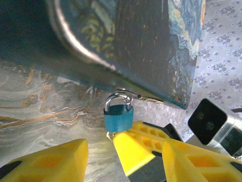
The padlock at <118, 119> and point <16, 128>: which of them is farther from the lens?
The padlock at <118, 119> is further away.
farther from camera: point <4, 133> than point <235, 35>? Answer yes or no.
no
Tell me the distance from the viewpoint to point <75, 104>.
It's roughly 12.6 cm from the lens.
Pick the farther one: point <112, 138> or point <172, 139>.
It's point <112, 138>.
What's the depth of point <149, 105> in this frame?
It's roughly 26.7 cm from the lens.
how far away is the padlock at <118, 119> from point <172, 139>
~4.9 cm
